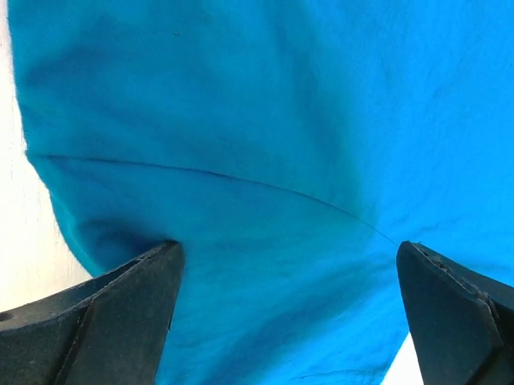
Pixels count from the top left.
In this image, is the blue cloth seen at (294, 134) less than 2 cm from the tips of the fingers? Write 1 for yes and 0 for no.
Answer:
0
